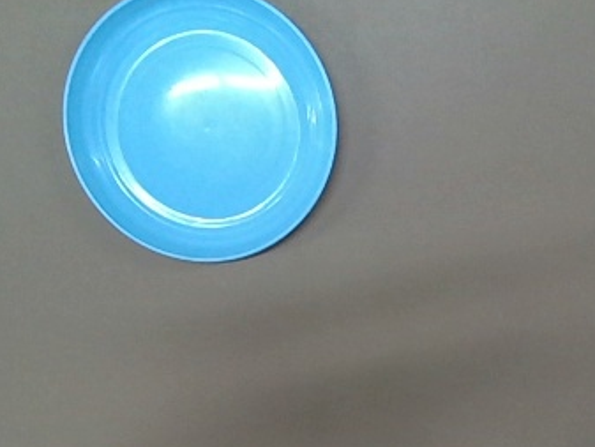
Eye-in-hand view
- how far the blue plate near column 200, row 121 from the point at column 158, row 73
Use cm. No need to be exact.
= 4
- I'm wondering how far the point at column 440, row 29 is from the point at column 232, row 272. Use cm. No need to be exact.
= 24
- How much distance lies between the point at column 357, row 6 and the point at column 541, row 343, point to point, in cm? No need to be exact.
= 30
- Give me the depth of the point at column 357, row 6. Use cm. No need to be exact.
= 52
